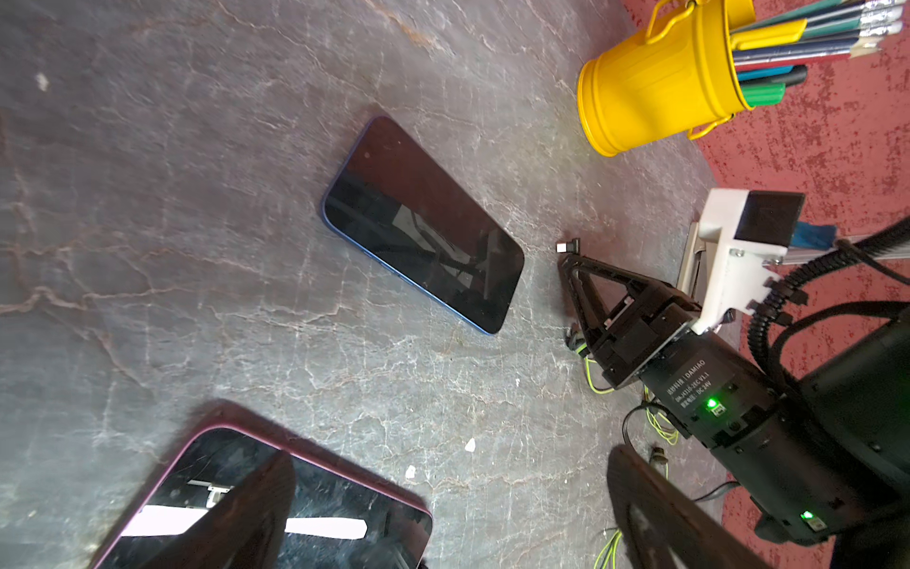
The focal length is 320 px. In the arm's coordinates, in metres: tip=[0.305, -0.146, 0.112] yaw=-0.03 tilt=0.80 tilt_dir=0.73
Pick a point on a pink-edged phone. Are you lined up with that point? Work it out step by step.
Pink-edged phone: pixel (327, 493)
Where the gripper would land if it went straight down: (342, 388)
Gap right in the picture ≈ -0.010 m
Gap up in the picture ≈ -0.047 m
Picture right, in the arm's axes = (cos(yaw), sin(yaw)) = (cos(-0.03), sin(-0.03)) = (1.000, -0.030)
Picture up, in the arm's axes = (-sin(yaw), cos(yaw)) = (0.030, 1.000)
Move = gap right × picture right + gap up × picture up = -0.010 × (1.000, -0.030) + (-0.047) × (0.030, 1.000) = (-0.011, -0.047) m
Goal = tip + move = (0.305, -0.146) + (-0.011, -0.047) = (0.294, -0.193) m
Distance to move = √((-0.011)² + (-0.047)²) = 0.048 m
Lined up (within 0.02 m)? 0.048 ≥ 0.02, so no
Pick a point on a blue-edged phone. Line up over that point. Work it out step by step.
Blue-edged phone: pixel (423, 222)
Where the gripper would land if it went straight down: (342, 388)
Gap right in the picture ≈ 0.044 m
Gap up in the picture ≈ 0.090 m
Picture right, in the arm's axes = (cos(yaw), sin(yaw)) = (cos(-0.03), sin(-0.03)) = (1.000, -0.030)
Picture up, in the arm's axes = (-sin(yaw), cos(yaw)) = (0.030, 1.000)
Move = gap right × picture right + gap up × picture up = 0.044 × (1.000, -0.030) + 0.090 × (0.030, 1.000) = (0.047, 0.089) m
Goal = tip + move = (0.305, -0.146) + (0.047, 0.089) = (0.352, -0.057) m
Distance to move = √(0.047² + 0.089²) = 0.101 m
Lined up already (within 0.02 m)? 0.101 ≥ 0.02, so no
